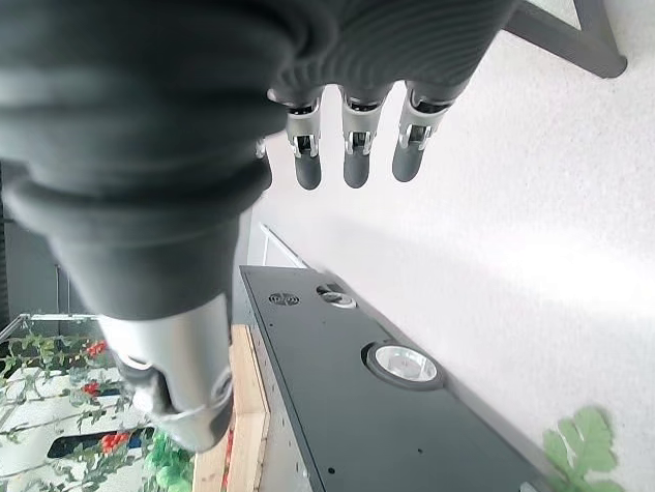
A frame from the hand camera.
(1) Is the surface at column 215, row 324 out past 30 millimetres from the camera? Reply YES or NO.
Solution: YES.
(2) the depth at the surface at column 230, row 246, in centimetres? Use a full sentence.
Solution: The range from the camera to the surface at column 230, row 246 is 7 centimetres.
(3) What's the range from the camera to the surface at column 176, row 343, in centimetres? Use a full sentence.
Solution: The camera sees the surface at column 176, row 343 at a depth of 7 centimetres.
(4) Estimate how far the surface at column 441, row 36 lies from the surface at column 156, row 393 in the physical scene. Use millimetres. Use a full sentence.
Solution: A straight line from the surface at column 156, row 393 to the surface at column 441, row 36 would be 103 millimetres long.
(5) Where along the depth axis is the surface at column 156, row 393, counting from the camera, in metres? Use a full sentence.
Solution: The distance between the lens and the surface at column 156, row 393 is 0.07 metres.
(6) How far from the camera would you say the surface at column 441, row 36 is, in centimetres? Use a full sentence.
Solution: Along the camera's viewing axis, the surface at column 441, row 36 is 8 centimetres out.
